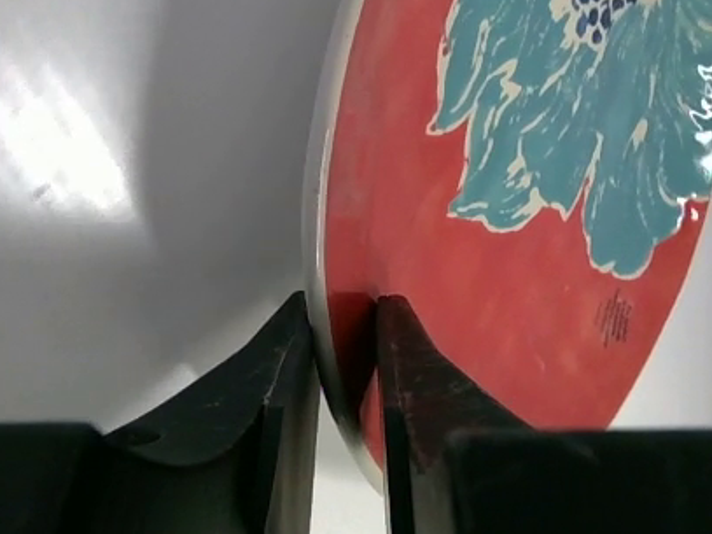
what is distance of the point at (x=30, y=144) to the camera
Spell it out.
Answer: one hundred ten millimetres
Which is at less depth: the point at (x=632, y=62) or the point at (x=245, y=207)?
Answer: the point at (x=245, y=207)
What's the distance from my viewpoint to the point at (x=240, y=111)? Spell it out.
Answer: one hundred thirty-six millimetres
Depth of the point at (x=193, y=203) from the viewer? Spell it out.
Answer: one hundred thirty-three millimetres
